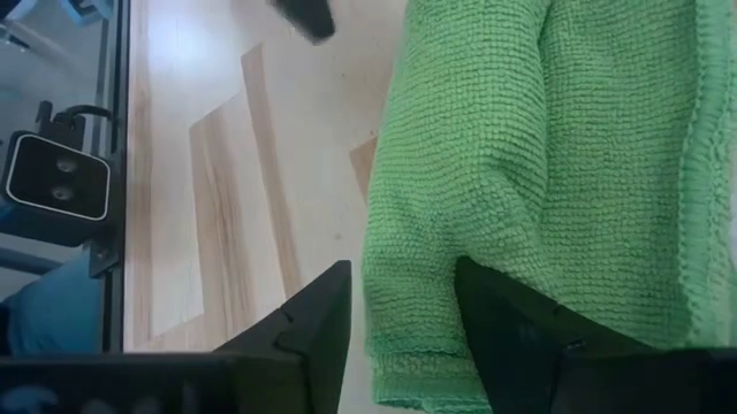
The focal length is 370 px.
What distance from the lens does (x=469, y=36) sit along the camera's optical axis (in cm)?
10.9

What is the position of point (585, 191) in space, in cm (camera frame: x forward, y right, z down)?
(11.0, 6.3, -0.5)

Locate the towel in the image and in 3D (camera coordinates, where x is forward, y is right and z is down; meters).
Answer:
(403, 345), at (0.107, 0.009, 0.039)

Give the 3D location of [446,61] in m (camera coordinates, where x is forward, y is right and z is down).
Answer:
(0.112, 0.023, -0.044)

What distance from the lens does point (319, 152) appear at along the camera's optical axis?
0.149 meters

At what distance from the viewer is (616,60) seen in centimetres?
11.5

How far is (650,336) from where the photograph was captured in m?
0.092

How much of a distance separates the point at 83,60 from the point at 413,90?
0.269 meters

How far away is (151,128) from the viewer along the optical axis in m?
0.203

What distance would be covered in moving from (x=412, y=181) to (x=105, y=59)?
25.2cm

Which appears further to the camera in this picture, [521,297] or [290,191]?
[290,191]

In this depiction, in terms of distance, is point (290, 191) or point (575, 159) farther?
point (290, 191)

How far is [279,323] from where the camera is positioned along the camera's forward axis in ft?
0.219

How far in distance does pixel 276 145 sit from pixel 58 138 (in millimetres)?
139

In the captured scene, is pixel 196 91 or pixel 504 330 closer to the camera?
pixel 504 330

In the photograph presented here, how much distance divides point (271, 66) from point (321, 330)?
0.148 metres

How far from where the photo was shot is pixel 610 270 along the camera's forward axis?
0.329 ft

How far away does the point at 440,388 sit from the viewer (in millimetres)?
102
